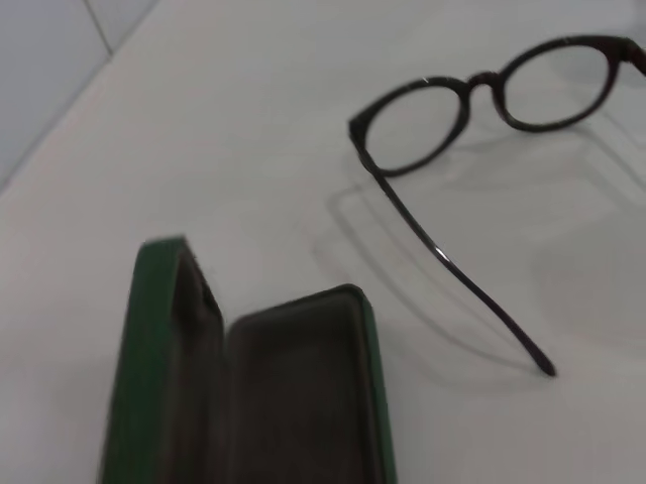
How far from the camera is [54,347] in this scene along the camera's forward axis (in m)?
0.293

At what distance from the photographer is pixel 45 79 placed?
1.315ft

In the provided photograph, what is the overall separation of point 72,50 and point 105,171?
107mm

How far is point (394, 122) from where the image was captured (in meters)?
0.363

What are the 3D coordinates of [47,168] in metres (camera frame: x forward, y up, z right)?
(0.384, 0.047, -0.166)

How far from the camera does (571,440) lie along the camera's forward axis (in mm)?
227

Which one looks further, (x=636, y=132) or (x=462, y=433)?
(x=636, y=132)

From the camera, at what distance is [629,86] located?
34.9 cm

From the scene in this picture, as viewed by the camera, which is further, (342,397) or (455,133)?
(455,133)

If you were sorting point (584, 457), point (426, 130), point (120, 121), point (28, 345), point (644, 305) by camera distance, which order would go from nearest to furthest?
point (584, 457)
point (644, 305)
point (28, 345)
point (426, 130)
point (120, 121)

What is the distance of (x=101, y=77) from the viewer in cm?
44.4

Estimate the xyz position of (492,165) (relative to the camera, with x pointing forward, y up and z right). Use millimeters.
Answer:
(326, 42, 93)

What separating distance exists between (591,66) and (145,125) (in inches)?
10.86

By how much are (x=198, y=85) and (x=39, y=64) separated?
99mm

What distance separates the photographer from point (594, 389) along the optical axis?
238mm

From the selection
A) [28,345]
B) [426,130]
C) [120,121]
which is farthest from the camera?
[120,121]

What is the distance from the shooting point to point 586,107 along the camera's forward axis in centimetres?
34.3

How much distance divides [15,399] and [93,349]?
0.038 meters

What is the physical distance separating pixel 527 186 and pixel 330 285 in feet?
0.372

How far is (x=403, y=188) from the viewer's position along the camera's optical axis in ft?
1.069

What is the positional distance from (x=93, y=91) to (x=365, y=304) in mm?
277

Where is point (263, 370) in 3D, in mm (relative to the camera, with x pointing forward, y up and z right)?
(256, -52, -22)

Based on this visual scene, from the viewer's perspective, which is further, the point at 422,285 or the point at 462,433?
the point at 422,285
